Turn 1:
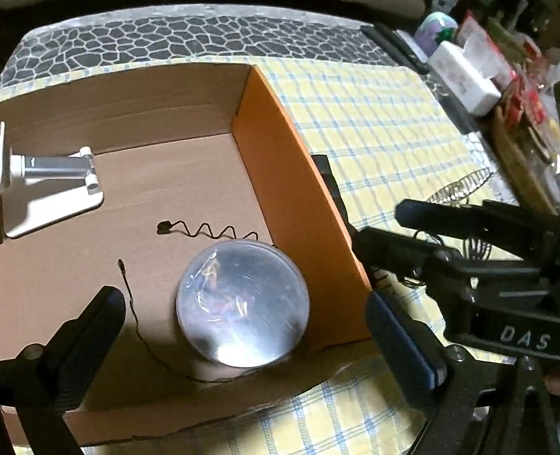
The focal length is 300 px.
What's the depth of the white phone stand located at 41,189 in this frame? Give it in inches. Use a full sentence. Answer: From the viewpoint of this photo, the white phone stand located at 41,189 is 8.2 in away.
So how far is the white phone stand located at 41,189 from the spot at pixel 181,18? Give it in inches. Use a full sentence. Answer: Taking depth into account, the white phone stand located at 41,189 and the spot at pixel 181,18 are 15.0 in apart.
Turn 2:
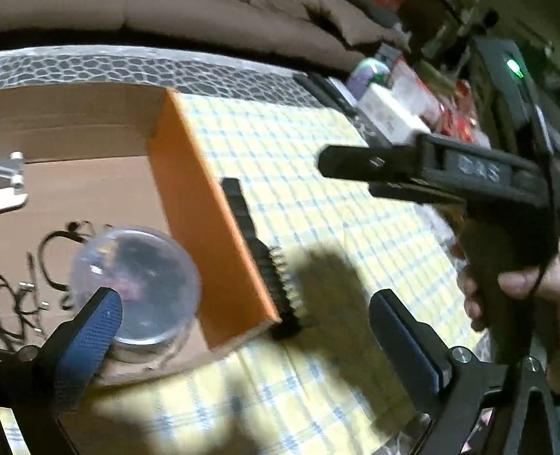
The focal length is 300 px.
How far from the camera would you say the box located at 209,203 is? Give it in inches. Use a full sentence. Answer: Looking through the camera, the box located at 209,203 is about 7.9 in away.
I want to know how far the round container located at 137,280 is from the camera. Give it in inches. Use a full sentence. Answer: The distance from the camera to the round container located at 137,280 is 6.7 in.
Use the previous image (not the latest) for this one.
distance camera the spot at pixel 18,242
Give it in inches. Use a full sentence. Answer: Looking through the camera, the spot at pixel 18,242 is about 7.5 in away.
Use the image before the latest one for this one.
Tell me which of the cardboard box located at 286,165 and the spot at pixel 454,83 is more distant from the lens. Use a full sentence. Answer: Between the cardboard box located at 286,165 and the spot at pixel 454,83, the one lying at greater depth is the spot at pixel 454,83.
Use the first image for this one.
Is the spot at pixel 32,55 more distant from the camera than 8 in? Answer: yes
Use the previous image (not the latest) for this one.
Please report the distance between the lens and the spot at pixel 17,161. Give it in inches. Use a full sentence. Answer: The spot at pixel 17,161 appears at a camera distance of 6.3 in.
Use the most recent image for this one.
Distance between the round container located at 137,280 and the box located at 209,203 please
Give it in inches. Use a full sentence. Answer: The distance of the round container located at 137,280 from the box located at 209,203 is about 2.8 in.
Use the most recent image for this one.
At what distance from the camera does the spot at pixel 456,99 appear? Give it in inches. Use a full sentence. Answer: The estimated depth of the spot at pixel 456,99 from the camera is 22.5 in.
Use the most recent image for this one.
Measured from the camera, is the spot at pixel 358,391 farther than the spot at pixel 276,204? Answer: no
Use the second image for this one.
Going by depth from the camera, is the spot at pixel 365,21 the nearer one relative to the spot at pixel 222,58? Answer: no
